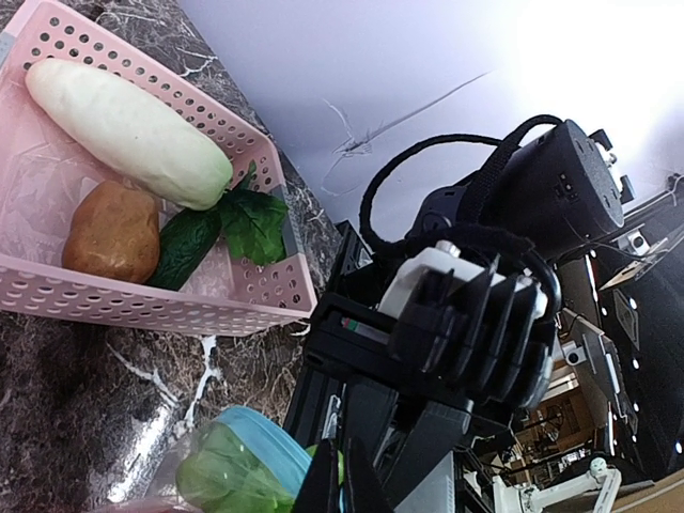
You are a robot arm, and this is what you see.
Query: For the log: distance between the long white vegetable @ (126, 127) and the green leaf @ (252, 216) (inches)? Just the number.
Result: 5.5
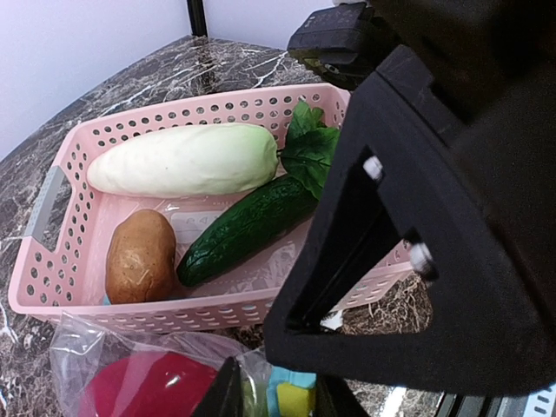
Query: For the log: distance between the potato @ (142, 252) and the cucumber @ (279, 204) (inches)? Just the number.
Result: 4.6
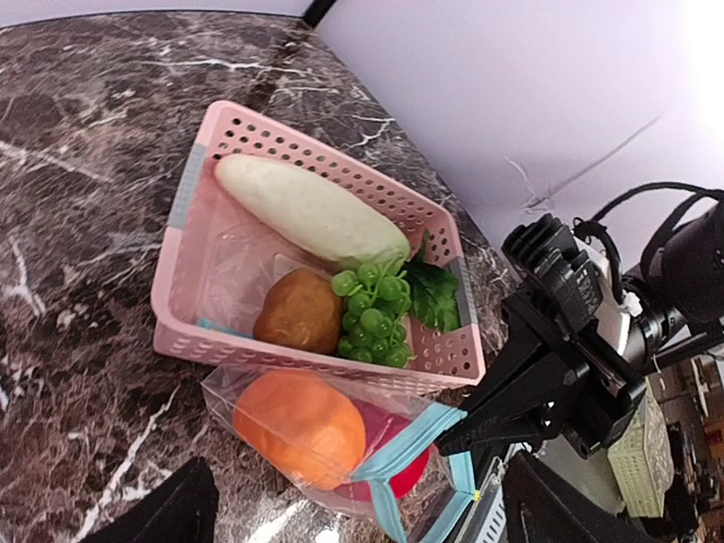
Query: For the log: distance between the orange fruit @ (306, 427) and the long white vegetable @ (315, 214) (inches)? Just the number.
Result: 7.7
